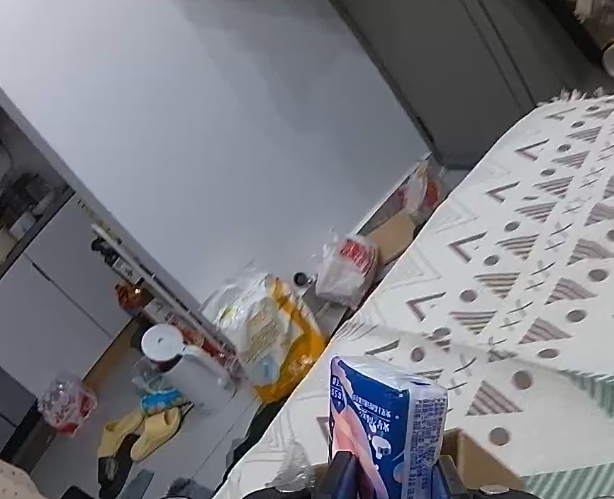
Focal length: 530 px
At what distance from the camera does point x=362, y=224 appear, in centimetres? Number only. 160.4
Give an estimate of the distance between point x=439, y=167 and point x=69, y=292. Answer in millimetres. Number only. 1725
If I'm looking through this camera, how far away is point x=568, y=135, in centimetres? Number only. 56.5
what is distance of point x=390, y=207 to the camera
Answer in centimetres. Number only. 162.1
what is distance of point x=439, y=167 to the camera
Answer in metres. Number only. 1.607
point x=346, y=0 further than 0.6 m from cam Yes.
